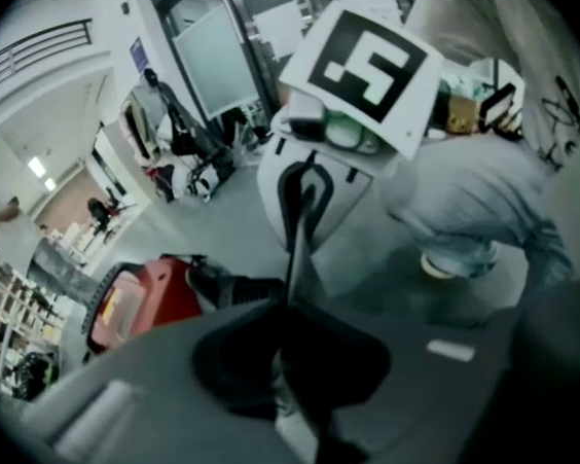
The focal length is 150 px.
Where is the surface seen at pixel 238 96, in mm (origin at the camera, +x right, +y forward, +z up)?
(-548, 1258, 1450)

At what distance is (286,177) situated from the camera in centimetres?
13.5

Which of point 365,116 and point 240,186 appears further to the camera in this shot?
point 240,186

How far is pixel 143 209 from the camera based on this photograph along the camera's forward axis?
1820mm

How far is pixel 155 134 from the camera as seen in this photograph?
1.197 m

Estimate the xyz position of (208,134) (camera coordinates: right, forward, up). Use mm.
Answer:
(-886, 1371, 1058)

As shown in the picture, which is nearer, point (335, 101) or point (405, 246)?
point (335, 101)

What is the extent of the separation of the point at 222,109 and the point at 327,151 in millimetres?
1994

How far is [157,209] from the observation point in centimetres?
157.3

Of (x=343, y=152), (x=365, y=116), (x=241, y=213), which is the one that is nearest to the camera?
(x=365, y=116)

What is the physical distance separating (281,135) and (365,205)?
2.317 feet

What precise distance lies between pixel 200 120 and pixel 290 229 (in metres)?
2.068

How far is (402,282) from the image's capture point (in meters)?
0.459

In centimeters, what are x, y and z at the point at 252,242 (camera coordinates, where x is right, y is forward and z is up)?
(-20.0, 81.2, -5.6)

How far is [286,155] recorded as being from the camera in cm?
12.4

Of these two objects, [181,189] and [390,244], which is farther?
[181,189]

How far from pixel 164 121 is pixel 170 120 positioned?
98 millimetres

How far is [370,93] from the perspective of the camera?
2.45 inches

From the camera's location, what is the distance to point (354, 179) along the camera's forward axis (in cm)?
11.8

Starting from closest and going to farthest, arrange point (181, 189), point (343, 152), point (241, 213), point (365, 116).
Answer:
1. point (365, 116)
2. point (343, 152)
3. point (241, 213)
4. point (181, 189)

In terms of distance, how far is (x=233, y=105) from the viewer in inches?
52.73

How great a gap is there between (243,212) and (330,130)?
3.178ft

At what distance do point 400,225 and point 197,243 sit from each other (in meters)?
1.149
